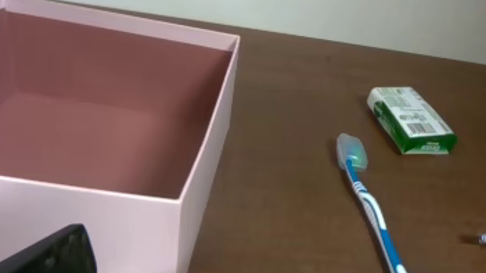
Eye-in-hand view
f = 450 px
Q1. Check whether the toothbrush at column 351, row 150 sits less than 50cm away from the jaw tips.
A1. yep

